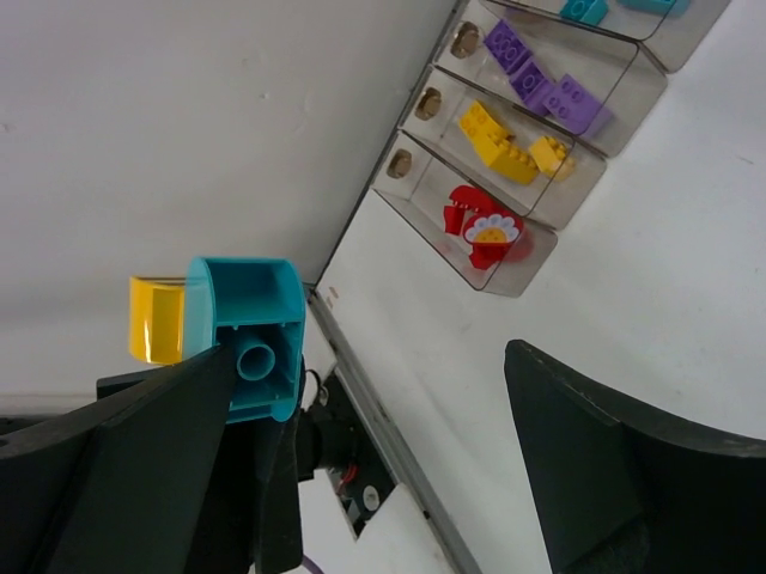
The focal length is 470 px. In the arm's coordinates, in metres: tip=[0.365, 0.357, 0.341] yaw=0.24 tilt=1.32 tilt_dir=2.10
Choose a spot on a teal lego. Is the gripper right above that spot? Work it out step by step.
Teal lego: at (245, 304)
Where the gripper would land: (695, 400)
Gap right in the image ≈ -0.029 m
Gap up in the image ≈ 0.016 m
Image right, in the arm's axes = (cos(yaw), sin(yaw)) = (cos(0.24), sin(0.24)) = (0.971, 0.238)
Image up, in the arm's axes = (-sin(yaw), cos(yaw)) = (-0.238, 0.971)
Move = gap right × image right + gap up × image up = -0.029 × (0.971, 0.238) + 0.016 × (-0.238, 0.971) = (-0.032, 0.009) m
Goal = tip + move = (0.365, 0.357) + (-0.032, 0.009) = (0.333, 0.366) m
Distance to move = √((-0.032)² + 0.009²) = 0.033 m
Lined up (within 0.02 m)? 0.033 ≥ 0.02, so no
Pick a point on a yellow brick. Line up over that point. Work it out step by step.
Yellow brick: at (548, 152)
Where the gripper would land: (695, 400)
Gap right in the image ≈ -0.062 m
Gap up in the image ≈ 0.224 m
Image right, in the arm's axes = (cos(yaw), sin(yaw)) = (cos(0.24), sin(0.24)) = (0.971, 0.238)
Image up, in the arm's axes = (-sin(yaw), cos(yaw)) = (-0.238, 0.971)
Move = gap right × image right + gap up × image up = -0.062 × (0.971, 0.238) + 0.224 × (-0.238, 0.971) = (-0.114, 0.203) m
Goal = tip + move = (0.365, 0.357) + (-0.114, 0.203) = (0.251, 0.560) m
Distance to move = √((-0.114)² + 0.203²) = 0.233 m
Lined up to begin with (within 0.02 m)? 0.233 ≥ 0.02, so no
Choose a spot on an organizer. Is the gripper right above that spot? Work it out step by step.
Organizer: at (587, 80)
Where the gripper would land: (695, 400)
Gap right in the image ≈ -0.029 m
Gap up in the image ≈ 0.299 m
Image right, in the arm's axes = (cos(yaw), sin(yaw)) = (cos(0.24), sin(0.24)) = (0.971, 0.238)
Image up, in the arm's axes = (-sin(yaw), cos(yaw)) = (-0.238, 0.971)
Move = gap right × image right + gap up × image up = -0.029 × (0.971, 0.238) + 0.299 × (-0.238, 0.971) = (-0.099, 0.283) m
Goal = tip + move = (0.365, 0.357) + (-0.099, 0.283) = (0.266, 0.640) m
Distance to move = √((-0.099)² + 0.283²) = 0.300 m
Lined up (within 0.02 m)? 0.300 ≥ 0.02, so no
